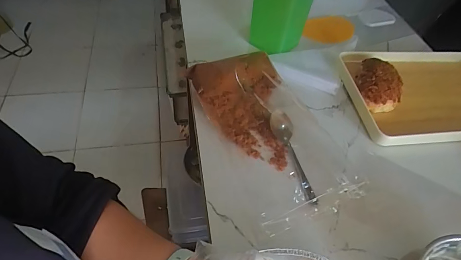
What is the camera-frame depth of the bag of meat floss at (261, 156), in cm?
49.7
